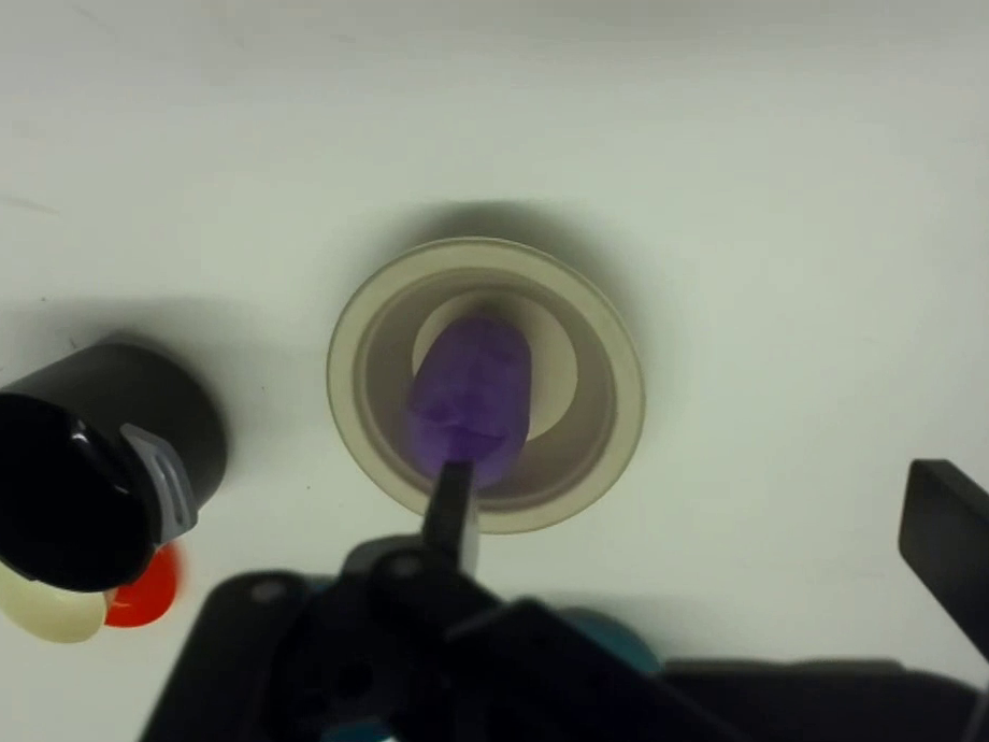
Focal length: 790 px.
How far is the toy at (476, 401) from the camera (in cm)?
35.6
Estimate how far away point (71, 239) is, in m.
0.41
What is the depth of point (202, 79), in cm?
36.3
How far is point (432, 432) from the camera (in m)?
0.34
